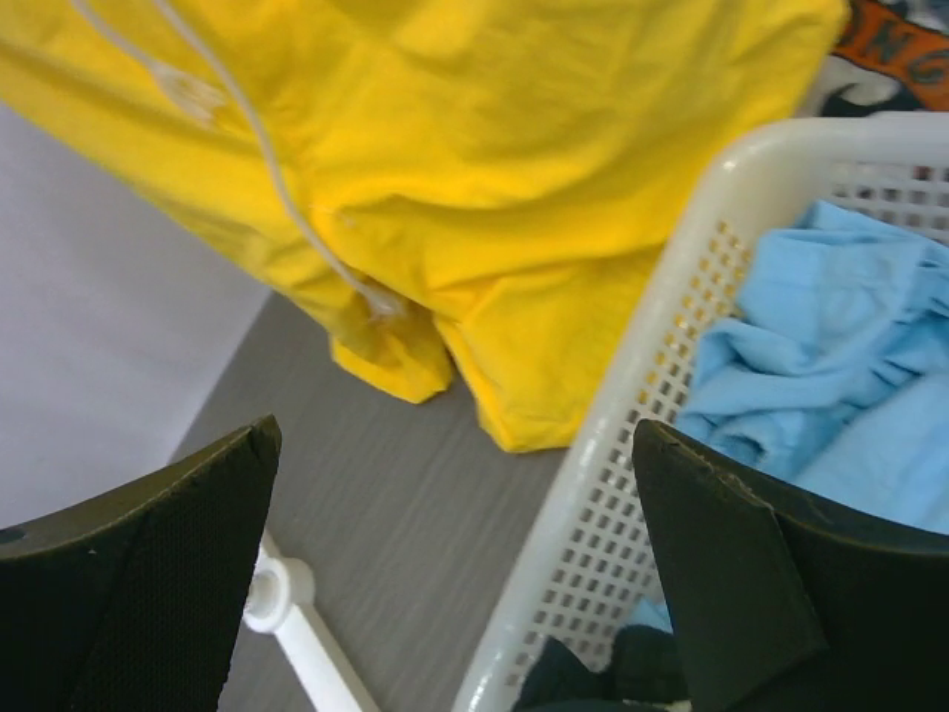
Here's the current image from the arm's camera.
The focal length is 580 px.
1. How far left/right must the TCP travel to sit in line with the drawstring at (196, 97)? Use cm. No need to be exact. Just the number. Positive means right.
-13
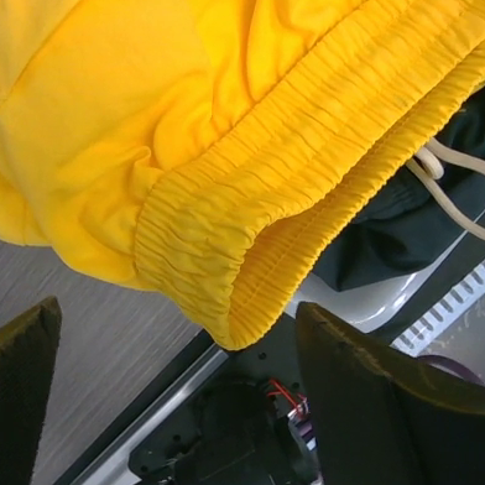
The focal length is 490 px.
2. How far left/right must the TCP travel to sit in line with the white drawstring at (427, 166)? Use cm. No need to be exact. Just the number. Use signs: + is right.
12
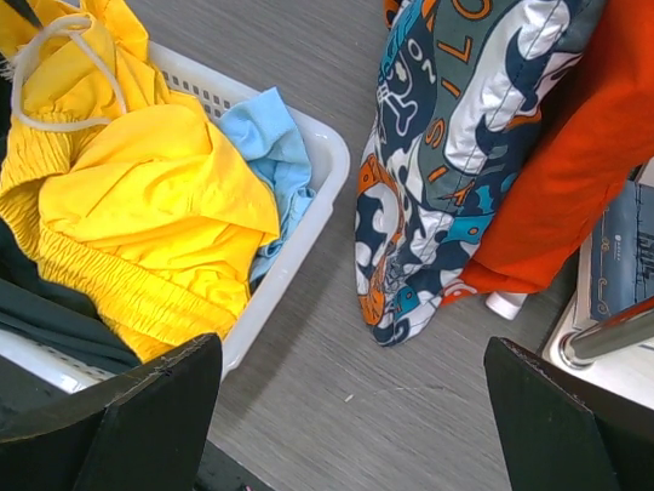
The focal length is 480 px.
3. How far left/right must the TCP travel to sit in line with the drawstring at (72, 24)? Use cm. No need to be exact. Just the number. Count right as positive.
-21
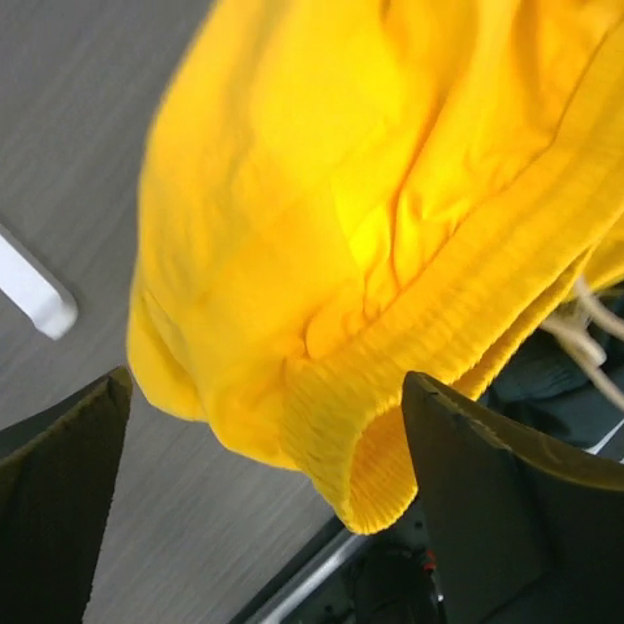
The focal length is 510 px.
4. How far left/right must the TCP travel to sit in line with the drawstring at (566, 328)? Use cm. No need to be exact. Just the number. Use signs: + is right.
14
